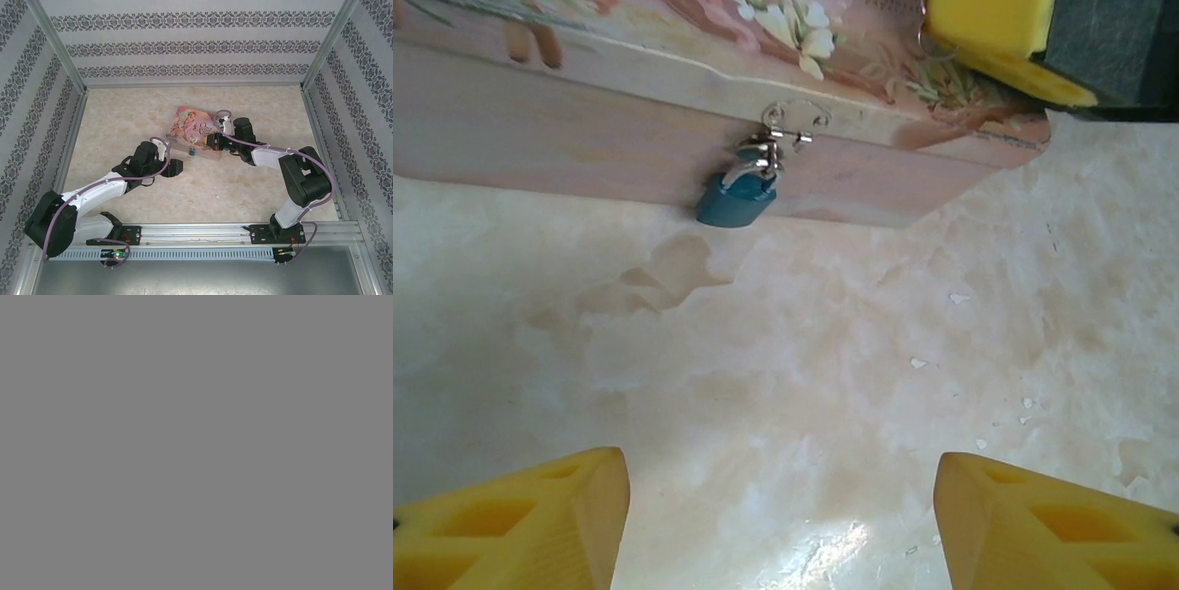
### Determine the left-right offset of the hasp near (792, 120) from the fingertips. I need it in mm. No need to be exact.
right 3 mm

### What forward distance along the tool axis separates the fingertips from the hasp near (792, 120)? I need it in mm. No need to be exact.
approximately 87 mm

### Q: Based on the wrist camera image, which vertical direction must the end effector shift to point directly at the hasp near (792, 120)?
up

